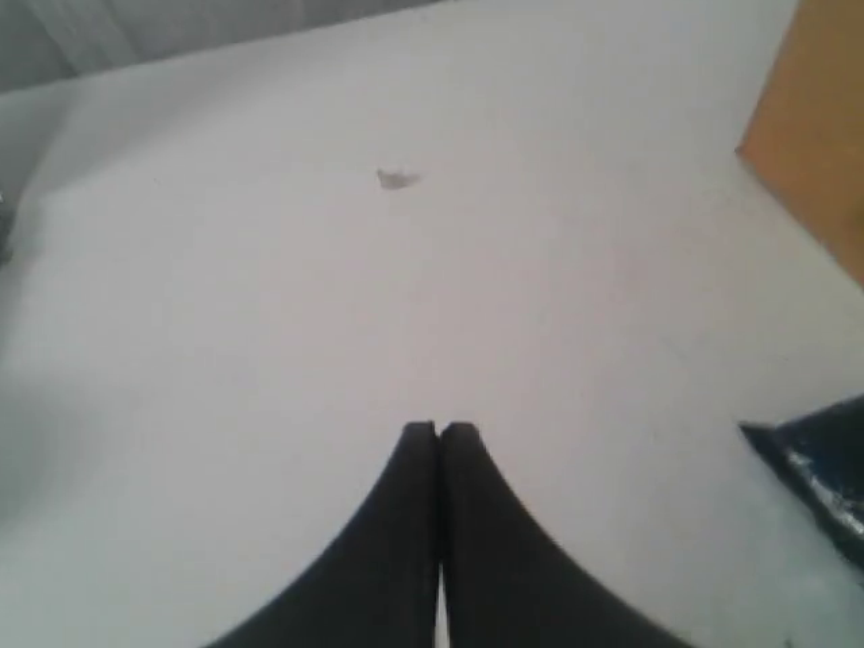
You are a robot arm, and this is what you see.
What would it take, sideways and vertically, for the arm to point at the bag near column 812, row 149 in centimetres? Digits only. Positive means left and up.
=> [-17.6, 2.5]
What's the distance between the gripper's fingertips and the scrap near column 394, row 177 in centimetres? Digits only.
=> 32.9
